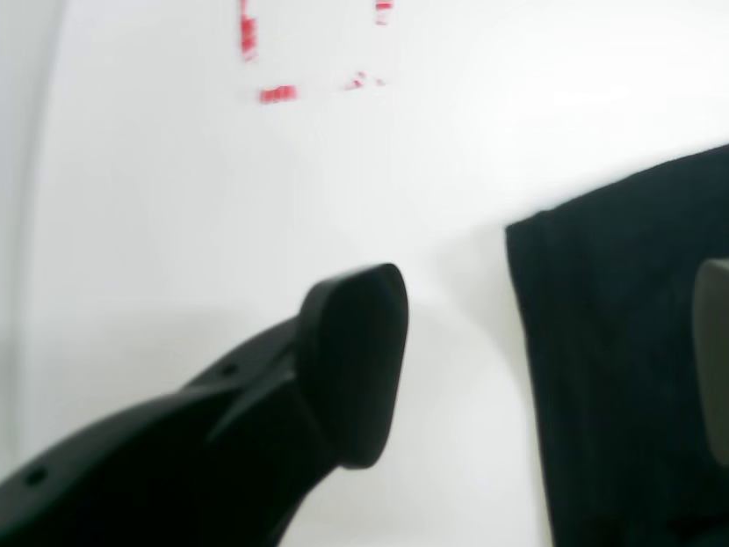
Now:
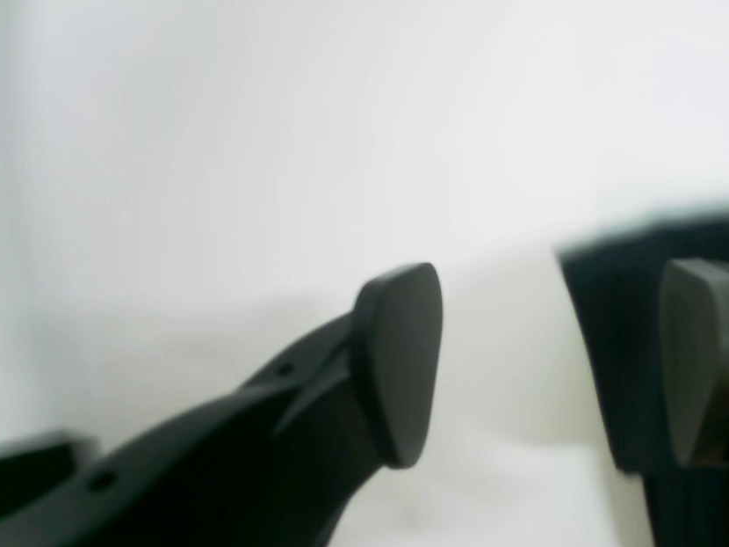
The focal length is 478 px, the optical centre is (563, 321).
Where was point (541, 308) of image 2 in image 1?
[498, 432]
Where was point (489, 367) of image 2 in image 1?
[444, 484]
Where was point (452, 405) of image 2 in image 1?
[404, 519]
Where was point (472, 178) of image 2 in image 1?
[443, 307]
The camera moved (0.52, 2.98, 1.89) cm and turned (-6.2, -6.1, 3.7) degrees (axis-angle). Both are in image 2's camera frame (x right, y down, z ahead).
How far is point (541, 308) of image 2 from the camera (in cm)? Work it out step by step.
Match in image 1: (498, 432)
Lens distortion: small
With the camera's turn undone = (498, 432) rotated by (6.2, 6.1, -3.7) degrees = (555, 380)
Parallax in y = 380 − 308 = 72 px
Pixels from centre = 380 − 321 = 59 px
Depth = (focal length × move down − pixels from centre × move ahead) / parallax = (478 × 2.98 − 59 × 1.89) / 72 = (1424.44 − 111.51) / 72 = 1312.93 / 72 = 18.2 cm
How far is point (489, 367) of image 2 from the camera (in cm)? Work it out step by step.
Match in image 1: (444, 484)
Lens distortion: small
With the camera's turn undone = (444, 484) rotated by (6.2, 6.1, -3.7) degrees = (508, 431)
Parallax in y = 431 − 367 = 64 px
Pixels from centre = 431 − 321 = 110 px
Depth = (focal length × move down − pixels from centre × move ahead) / parallax = (478 × 2.98 − 110 × 1.89) / 64 = (1424.44 − 207.9) / 64 = 1216.54 / 64 = 19.0 cm
